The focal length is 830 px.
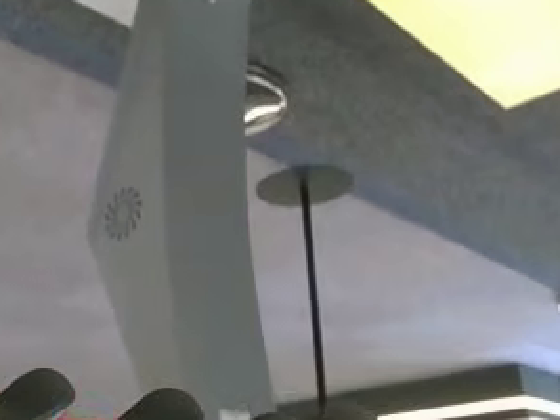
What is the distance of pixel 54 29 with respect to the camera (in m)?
1.461

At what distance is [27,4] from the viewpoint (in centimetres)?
139.9

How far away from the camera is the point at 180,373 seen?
3.402 ft

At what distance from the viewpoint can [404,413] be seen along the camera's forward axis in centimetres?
362.5
